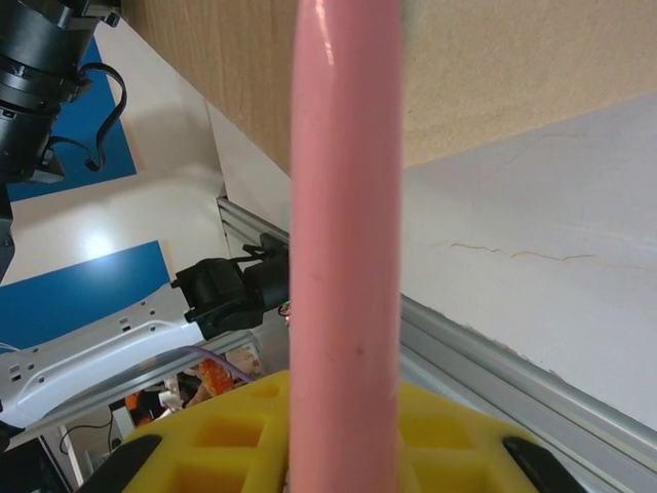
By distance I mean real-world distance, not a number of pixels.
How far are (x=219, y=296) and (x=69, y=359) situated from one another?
0.511ft

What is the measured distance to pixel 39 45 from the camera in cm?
19.6

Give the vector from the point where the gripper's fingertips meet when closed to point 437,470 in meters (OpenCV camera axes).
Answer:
(0.015, -0.001, -0.036)

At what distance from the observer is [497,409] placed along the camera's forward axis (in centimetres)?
29.9

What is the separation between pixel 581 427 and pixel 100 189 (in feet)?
2.311

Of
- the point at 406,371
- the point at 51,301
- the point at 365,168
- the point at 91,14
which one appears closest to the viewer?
the point at 365,168

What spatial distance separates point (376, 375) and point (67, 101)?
0.819 feet

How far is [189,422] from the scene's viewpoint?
0.069 m

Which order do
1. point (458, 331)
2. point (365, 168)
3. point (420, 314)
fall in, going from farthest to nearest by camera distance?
point (420, 314) > point (458, 331) > point (365, 168)

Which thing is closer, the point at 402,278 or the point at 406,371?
the point at 402,278

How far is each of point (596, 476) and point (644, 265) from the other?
0.473ft

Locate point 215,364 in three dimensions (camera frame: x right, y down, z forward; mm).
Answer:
(-229, 241, 827)

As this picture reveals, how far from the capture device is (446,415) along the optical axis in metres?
0.072

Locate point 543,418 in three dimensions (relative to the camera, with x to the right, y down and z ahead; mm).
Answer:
(143, 113, 264)

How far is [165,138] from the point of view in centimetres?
69.7

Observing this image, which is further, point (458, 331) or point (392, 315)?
point (458, 331)

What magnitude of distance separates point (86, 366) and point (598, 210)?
0.445 meters

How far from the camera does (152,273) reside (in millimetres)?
747

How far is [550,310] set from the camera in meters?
0.235

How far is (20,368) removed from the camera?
386 millimetres

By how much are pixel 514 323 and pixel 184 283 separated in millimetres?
344

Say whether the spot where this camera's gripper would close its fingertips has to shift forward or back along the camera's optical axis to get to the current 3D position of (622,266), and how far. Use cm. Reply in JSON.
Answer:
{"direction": "forward", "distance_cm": 9.9}

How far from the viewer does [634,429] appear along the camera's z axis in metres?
0.214

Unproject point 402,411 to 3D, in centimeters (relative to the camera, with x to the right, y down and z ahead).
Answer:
(1.3, 2.9, 7.1)

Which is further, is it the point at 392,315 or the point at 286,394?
the point at 286,394

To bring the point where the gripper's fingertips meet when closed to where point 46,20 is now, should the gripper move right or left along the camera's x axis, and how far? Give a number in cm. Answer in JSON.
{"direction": "left", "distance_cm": 13.5}

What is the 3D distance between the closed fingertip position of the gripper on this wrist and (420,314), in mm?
265
